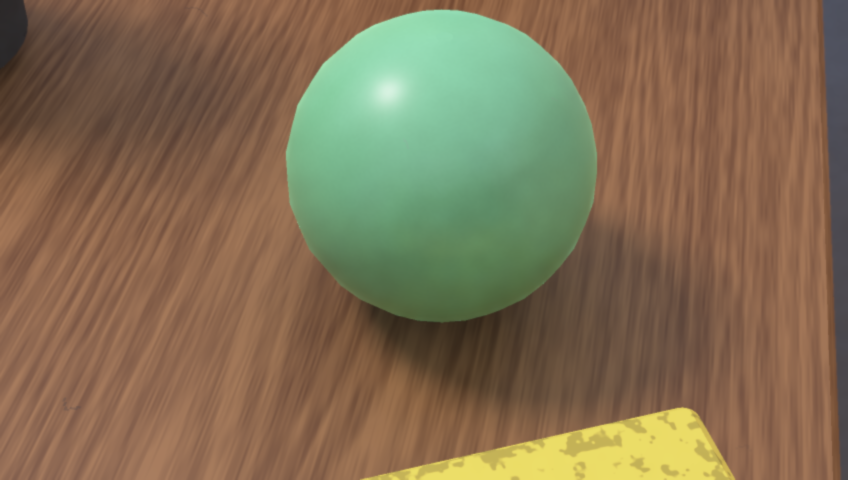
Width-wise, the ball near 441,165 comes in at 64 mm.
